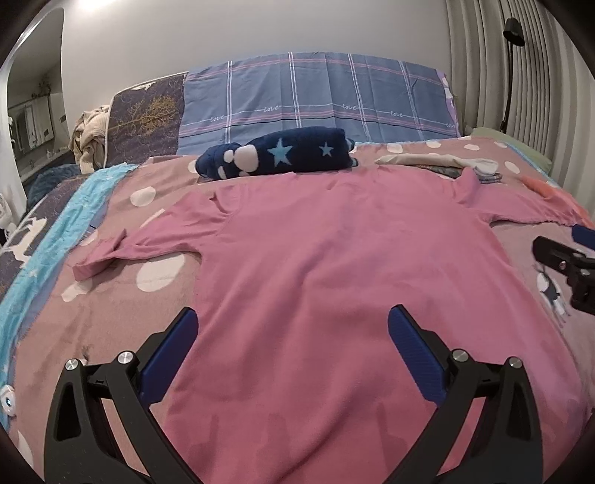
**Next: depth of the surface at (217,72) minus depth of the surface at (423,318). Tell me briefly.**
Estimated 69.1 cm.

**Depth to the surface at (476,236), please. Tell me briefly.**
23.5 cm.

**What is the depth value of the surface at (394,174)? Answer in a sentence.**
That's 40.2 cm.

